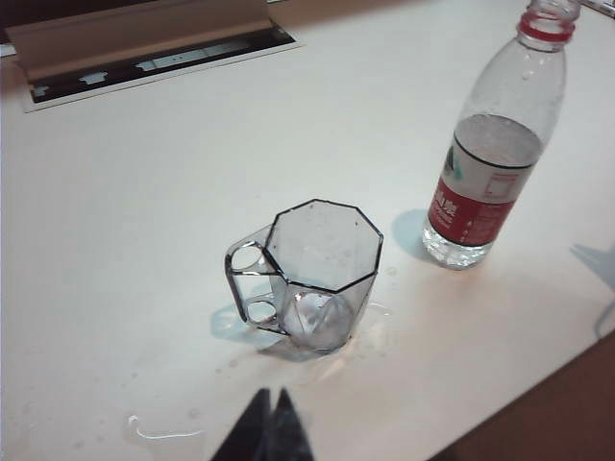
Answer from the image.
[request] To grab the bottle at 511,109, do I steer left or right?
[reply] Right
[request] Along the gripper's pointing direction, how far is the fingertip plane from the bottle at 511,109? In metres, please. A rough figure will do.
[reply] 0.23 metres
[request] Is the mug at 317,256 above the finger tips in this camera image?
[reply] Yes
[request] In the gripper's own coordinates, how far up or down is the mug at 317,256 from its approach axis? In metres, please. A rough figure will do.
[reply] Down by 0.11 metres
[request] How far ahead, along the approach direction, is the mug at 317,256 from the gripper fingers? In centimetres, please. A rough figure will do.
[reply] 23 centimetres
